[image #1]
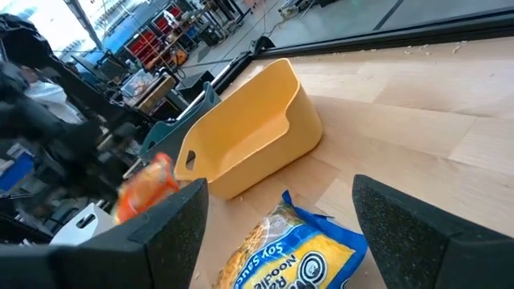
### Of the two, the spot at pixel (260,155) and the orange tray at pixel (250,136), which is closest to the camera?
the spot at pixel (260,155)

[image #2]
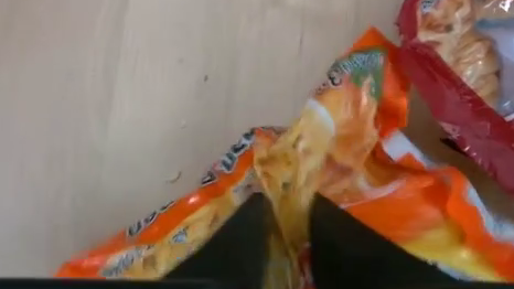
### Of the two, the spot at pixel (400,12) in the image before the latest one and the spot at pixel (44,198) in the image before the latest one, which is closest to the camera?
the spot at pixel (44,198) in the image before the latest one

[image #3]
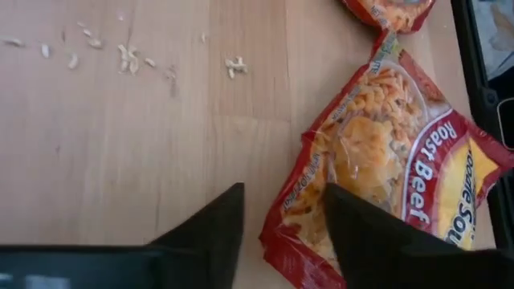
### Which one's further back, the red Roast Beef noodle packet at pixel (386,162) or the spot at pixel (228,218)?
the red Roast Beef noodle packet at pixel (386,162)

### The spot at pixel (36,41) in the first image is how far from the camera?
roughly 53.3 centimetres

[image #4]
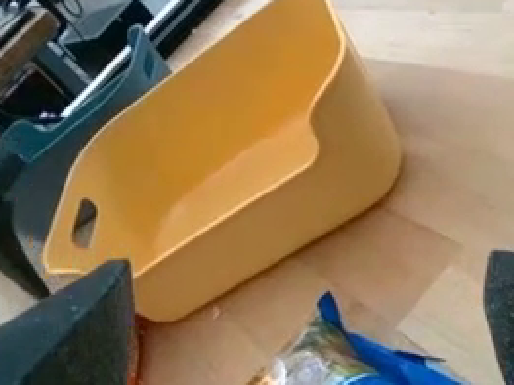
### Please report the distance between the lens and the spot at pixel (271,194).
roughly 31.7 centimetres

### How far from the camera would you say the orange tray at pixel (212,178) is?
roughly 46.3 centimetres

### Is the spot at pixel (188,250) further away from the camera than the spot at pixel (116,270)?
yes

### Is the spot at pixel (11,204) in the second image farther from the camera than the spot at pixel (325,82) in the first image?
no

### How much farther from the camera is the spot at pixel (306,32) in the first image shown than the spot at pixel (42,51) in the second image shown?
292.5 centimetres

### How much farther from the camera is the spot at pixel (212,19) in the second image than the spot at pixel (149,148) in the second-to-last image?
3.6 centimetres

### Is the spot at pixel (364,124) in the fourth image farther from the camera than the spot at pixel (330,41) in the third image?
yes

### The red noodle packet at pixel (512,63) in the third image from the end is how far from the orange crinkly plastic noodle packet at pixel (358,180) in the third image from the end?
roughly 6.7 centimetres

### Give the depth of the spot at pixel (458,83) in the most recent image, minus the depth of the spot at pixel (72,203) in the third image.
26.1 centimetres

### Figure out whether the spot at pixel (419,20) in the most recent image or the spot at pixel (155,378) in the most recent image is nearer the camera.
the spot at pixel (155,378) in the most recent image

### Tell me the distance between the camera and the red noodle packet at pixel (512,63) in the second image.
roughly 11.7 centimetres

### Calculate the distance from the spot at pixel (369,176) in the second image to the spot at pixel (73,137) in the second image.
roughly 11.1 centimetres

